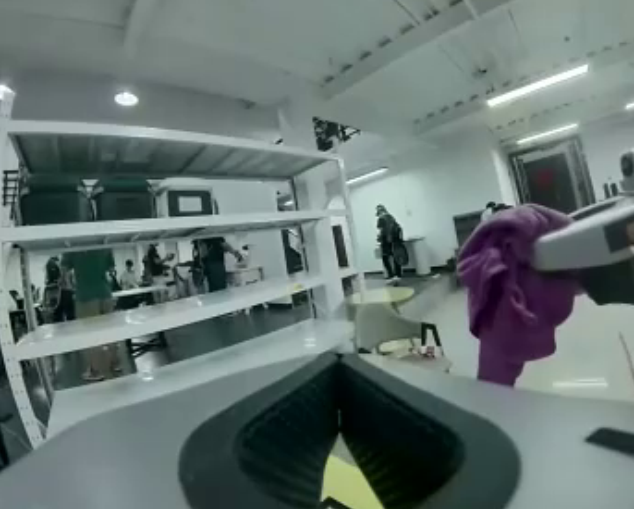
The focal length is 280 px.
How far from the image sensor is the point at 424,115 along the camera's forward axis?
3.781m

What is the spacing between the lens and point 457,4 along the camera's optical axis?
1517 mm

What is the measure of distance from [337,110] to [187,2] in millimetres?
1969

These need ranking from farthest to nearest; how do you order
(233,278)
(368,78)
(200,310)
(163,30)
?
1. (233,278)
2. (368,78)
3. (163,30)
4. (200,310)

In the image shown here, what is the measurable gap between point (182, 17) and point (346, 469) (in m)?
2.529

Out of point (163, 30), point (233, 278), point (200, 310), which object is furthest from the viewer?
point (233, 278)

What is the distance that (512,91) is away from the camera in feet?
7.936

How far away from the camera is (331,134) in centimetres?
536.1

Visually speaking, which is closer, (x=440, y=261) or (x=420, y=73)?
(x=420, y=73)

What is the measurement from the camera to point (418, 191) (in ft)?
16.555

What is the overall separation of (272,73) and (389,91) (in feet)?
4.948

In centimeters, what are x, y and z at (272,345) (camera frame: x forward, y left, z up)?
(188.8, 30.4, -62.5)

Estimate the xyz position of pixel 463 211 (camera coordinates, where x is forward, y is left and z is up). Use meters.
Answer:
(4.633, -2.647, 0.731)

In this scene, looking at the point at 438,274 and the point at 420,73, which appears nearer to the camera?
the point at 420,73

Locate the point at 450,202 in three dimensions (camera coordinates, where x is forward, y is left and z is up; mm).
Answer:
(4740, -2450, 919)

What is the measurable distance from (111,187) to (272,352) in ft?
4.293

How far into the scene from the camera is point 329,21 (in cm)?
174.9

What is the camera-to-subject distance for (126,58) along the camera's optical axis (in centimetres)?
148.7

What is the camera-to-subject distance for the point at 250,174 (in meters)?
2.123

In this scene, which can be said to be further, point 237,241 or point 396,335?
point 237,241

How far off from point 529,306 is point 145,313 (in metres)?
1.494

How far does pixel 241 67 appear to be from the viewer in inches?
82.83

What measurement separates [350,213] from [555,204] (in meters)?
6.648
